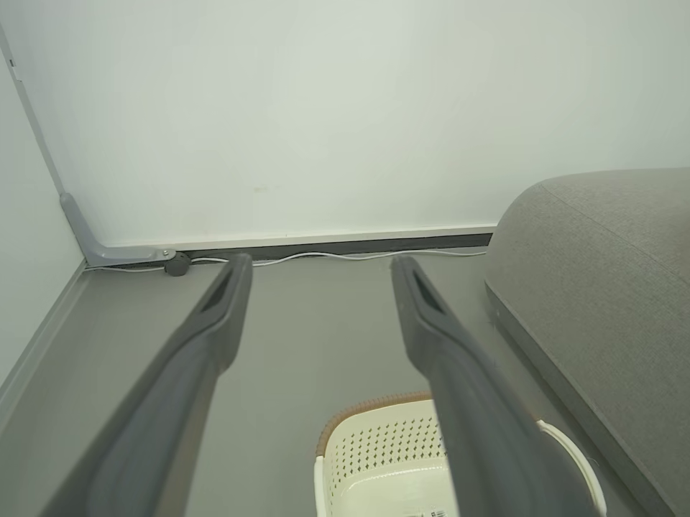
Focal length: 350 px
**What distance is the surface at (651, 148) from the camera at?**
Approximately 91.7 centimeters.

**Checking: how far is the surface at (651, 148) from the surface at (113, 276)?**
Roughly 137.2 centimeters.

**If you measured from the camera, how much farther would the surface at (467, 263) be than the surface at (267, 403)?**
33.8 centimeters.

**Could you estimate how far the surface at (230, 436) is from the camera?**
About 53.9 centimeters from the camera.

